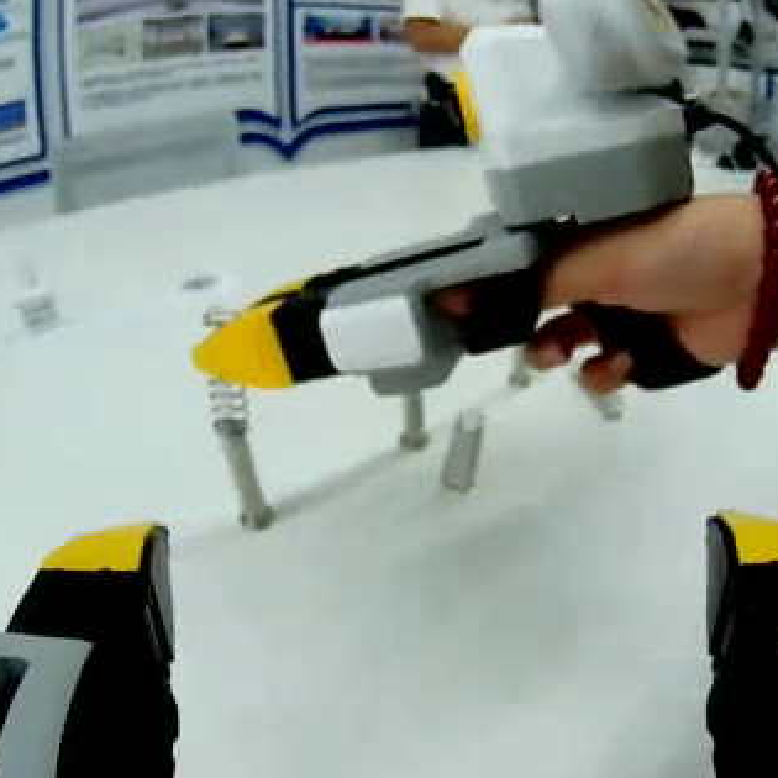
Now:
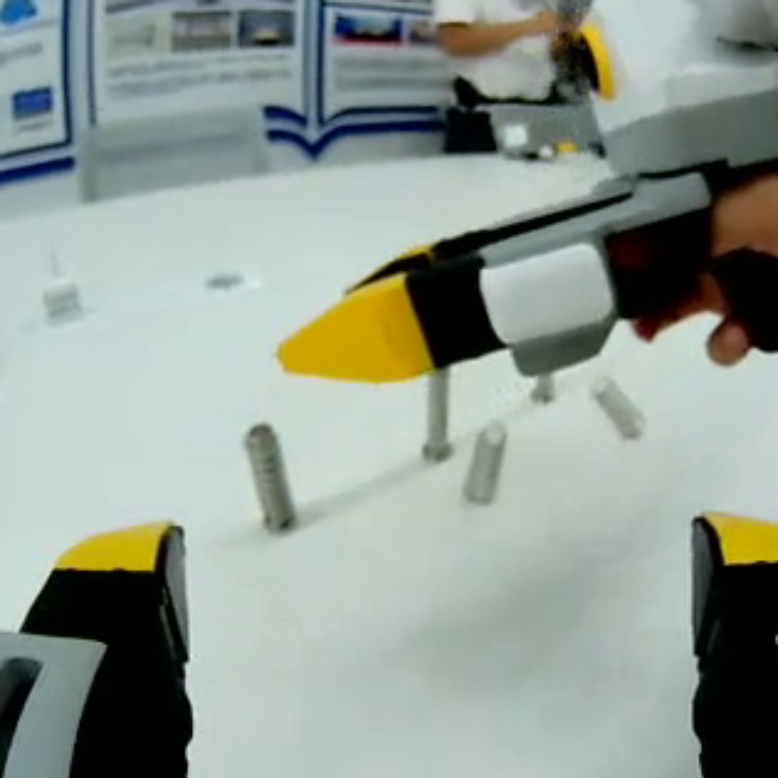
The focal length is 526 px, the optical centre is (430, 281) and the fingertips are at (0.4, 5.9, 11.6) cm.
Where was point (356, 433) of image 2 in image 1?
[330, 425]
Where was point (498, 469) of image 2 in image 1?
[477, 455]
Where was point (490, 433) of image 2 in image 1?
[466, 420]
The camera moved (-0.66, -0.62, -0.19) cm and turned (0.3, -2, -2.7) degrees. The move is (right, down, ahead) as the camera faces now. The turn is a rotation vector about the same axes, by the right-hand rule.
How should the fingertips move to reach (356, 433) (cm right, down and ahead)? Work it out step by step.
Same point in image 1: (330, 425)
Lens distortion: too large to triangulate
Depth ≈ 29.8 cm
Right of the camera ≈ -4.3 cm
Down from the camera ≈ 8.9 cm
From the fingertips = (right, down, depth) − fingertips = (-4.3, 8.9, 29.8) − (0.4, 5.9, 11.6) = (-4.7, 3.0, 18.2) cm
Is that point where the fingertips would close? no
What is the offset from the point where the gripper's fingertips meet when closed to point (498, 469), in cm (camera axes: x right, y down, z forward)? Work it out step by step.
Same point in image 1: (477, 455)
Lens distortion: too large to triangulate
Depth ≈ 26.9 cm
Right of the camera ≈ 3.7 cm
Down from the camera ≈ 10.1 cm
From the fingertips = (right, down, depth) − fingertips = (3.7, 10.1, 26.9) − (0.4, 5.9, 11.6) = (3.3, 4.2, 15.3) cm
Is that point where the fingertips would close? no
